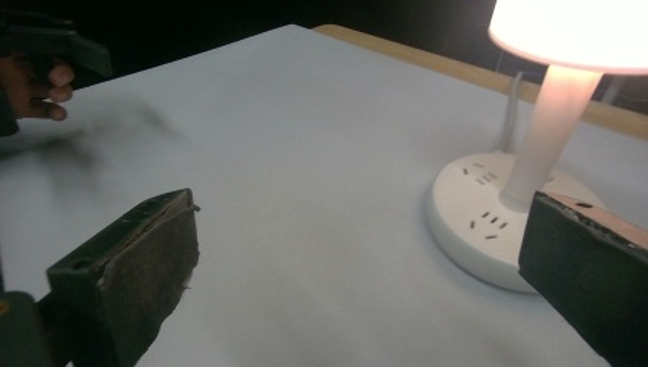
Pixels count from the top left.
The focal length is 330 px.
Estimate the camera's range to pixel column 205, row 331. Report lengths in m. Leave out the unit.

0.21

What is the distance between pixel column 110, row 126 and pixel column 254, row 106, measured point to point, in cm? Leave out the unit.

17

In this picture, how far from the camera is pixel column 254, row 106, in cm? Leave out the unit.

41

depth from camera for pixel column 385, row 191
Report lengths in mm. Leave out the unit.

288

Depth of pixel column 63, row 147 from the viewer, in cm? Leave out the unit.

37

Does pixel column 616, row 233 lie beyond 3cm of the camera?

yes

